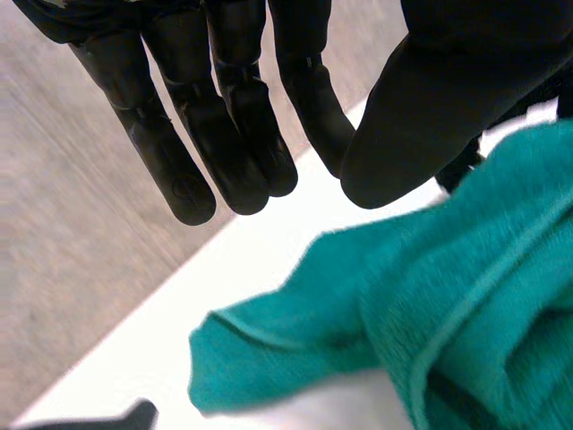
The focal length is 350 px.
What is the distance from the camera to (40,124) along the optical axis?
1.762 feet

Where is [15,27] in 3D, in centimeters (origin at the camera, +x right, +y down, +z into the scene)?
(-40.3, -28.3, 51.9)

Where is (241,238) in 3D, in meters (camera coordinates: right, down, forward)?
(-0.078, 0.035, 0.594)

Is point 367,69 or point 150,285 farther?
point 367,69

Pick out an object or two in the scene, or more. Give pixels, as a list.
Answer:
- towel (430, 313)

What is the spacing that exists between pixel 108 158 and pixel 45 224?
0.467 ft

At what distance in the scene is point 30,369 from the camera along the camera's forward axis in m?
0.535

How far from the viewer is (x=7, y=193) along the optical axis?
516 millimetres

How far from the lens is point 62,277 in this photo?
55.6 cm

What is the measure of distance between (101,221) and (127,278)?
0.349 feet

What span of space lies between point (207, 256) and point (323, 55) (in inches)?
21.93

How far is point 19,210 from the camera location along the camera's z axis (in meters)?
0.524

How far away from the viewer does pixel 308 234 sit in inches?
17.85

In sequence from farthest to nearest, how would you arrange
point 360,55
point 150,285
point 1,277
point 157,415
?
point 360,55
point 150,285
point 1,277
point 157,415

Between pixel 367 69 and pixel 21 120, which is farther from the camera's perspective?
pixel 367 69

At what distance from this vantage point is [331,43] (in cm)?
85.2

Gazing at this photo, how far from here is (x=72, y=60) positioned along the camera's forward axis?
22.03 inches

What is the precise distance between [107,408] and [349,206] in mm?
370
